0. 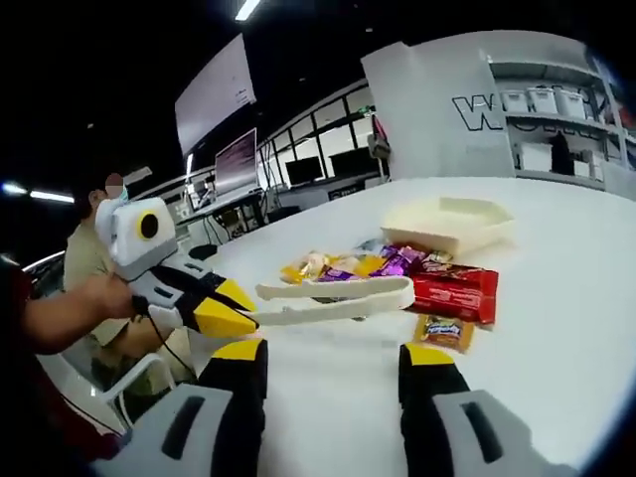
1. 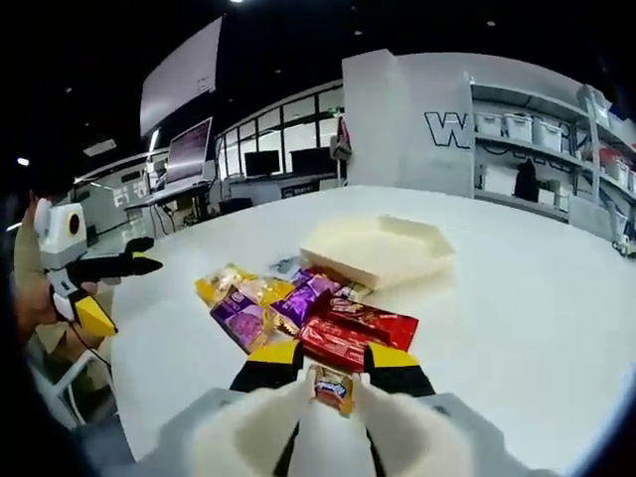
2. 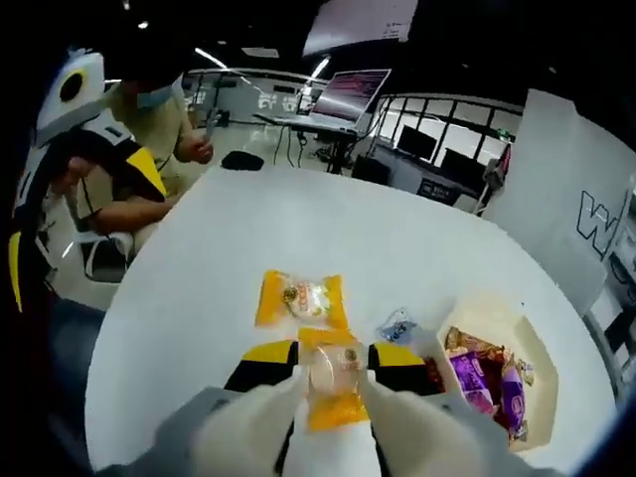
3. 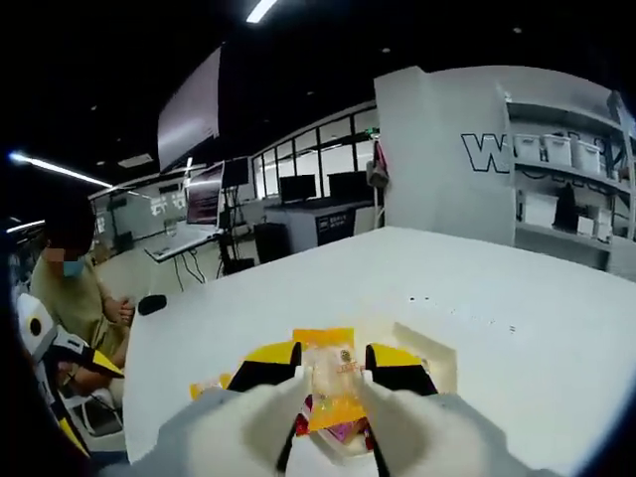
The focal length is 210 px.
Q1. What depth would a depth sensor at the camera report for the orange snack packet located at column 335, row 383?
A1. 0.109 m

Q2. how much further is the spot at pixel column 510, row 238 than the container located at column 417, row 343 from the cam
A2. 1.345 m

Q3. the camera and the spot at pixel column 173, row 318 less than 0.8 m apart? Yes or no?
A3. yes

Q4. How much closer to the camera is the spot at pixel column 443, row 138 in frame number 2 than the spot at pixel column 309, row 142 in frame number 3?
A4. 0.968 m

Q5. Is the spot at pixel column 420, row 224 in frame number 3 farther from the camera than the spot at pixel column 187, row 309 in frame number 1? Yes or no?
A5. yes

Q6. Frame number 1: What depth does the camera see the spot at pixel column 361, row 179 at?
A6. 2.648 m

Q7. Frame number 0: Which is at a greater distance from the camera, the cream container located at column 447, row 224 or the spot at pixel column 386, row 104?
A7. the spot at pixel column 386, row 104

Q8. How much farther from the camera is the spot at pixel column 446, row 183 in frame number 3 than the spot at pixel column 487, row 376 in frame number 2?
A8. 1.933 m

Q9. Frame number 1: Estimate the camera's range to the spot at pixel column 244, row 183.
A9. 2.462 m

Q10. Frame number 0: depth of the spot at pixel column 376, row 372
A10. 0.119 m

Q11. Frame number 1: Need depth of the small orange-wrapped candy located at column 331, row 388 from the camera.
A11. 0.113 m

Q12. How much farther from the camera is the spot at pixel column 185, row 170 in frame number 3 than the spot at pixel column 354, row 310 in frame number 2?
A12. 4.363 m

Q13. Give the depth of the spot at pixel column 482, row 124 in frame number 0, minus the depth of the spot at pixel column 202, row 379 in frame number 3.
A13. 1.417 m

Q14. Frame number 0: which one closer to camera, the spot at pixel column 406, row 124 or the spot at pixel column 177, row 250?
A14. the spot at pixel column 177, row 250

